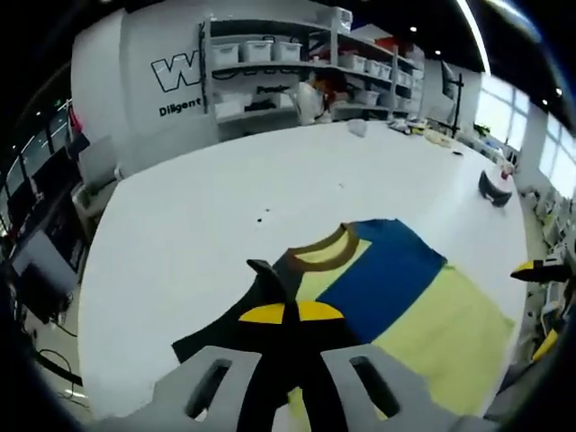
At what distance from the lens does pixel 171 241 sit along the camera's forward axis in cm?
32.7

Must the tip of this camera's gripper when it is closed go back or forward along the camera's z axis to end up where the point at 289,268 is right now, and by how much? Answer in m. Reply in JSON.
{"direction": "forward", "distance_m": 0.156}

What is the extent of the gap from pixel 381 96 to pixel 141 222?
3.983 meters

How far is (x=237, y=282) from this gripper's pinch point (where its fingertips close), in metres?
0.172

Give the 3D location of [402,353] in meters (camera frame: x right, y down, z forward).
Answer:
(0.142, 0.177, 0.167)

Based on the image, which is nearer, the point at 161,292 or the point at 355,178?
the point at 161,292

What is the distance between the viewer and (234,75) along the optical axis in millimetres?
1835

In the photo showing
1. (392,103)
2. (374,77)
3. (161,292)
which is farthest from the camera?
(392,103)

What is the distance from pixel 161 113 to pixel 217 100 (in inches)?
28.57

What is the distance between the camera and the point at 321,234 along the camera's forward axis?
0.341m

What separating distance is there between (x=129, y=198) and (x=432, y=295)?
0.833 metres

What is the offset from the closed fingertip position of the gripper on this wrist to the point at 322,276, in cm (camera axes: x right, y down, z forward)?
(4.6, 3.8, 14.2)

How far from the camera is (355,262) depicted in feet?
0.935

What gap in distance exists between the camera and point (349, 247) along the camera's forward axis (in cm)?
30.9

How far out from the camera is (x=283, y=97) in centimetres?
191.1

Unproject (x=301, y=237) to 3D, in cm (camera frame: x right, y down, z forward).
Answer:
(1.5, 3.8, 33.8)

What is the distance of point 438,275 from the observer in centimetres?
25.1

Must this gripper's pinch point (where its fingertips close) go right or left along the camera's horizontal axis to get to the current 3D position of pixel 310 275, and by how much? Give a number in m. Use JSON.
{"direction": "right", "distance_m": 0.029}

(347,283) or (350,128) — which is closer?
(347,283)

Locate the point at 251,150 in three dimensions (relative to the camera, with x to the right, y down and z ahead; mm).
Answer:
(-154, -244, 678)

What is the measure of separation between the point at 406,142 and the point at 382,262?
33.46 inches

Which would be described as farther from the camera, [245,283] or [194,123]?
[194,123]

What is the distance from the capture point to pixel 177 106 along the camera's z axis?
1.686 meters

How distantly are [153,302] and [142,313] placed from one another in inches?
1.18

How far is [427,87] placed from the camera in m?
3.002

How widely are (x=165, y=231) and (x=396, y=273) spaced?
455 millimetres

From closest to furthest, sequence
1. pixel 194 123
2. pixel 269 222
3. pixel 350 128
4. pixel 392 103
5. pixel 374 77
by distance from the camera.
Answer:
pixel 269 222 < pixel 194 123 < pixel 350 128 < pixel 374 77 < pixel 392 103
